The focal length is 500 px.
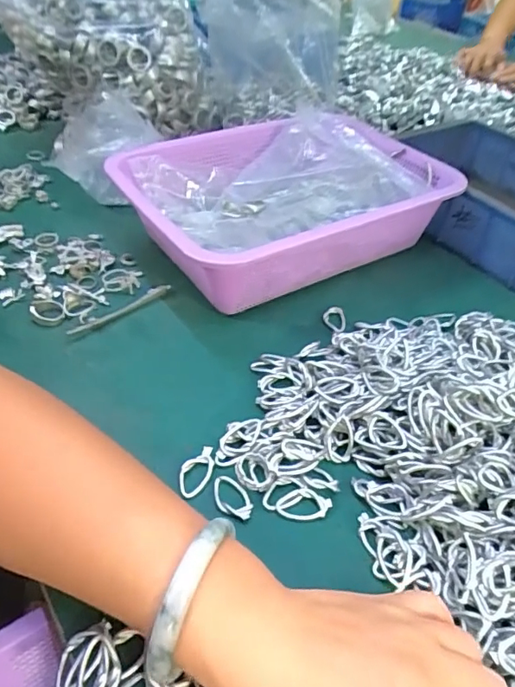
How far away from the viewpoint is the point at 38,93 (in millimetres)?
764

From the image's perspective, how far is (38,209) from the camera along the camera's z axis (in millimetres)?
560

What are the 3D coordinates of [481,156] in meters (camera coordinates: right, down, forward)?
(0.293, -0.244, 0.650)

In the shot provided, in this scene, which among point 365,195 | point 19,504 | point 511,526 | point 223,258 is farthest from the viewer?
point 365,195

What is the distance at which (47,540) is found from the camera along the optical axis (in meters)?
0.214

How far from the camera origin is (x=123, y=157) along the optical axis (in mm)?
489

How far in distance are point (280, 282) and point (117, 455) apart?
0.839 ft

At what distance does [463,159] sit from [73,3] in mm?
494

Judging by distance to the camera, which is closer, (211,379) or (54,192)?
(211,379)

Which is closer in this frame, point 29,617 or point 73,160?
point 29,617

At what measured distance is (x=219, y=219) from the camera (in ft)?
1.617

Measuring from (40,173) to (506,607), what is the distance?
645 mm

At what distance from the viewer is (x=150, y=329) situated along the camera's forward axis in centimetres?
43.0

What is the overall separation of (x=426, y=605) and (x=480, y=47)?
1.069 metres

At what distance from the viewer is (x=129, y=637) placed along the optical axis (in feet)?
0.826

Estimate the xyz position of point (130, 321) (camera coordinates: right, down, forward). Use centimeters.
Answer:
(-10.9, -1.9, 43.4)

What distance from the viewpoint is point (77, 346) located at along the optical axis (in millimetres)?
409

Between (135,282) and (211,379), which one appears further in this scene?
(135,282)

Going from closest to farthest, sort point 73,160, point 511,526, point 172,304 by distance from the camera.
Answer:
point 511,526, point 172,304, point 73,160

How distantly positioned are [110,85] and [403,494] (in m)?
0.532

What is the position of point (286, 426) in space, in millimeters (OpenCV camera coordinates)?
(20, 57, 337)

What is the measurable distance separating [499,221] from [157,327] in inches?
13.11

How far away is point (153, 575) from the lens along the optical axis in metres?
0.201
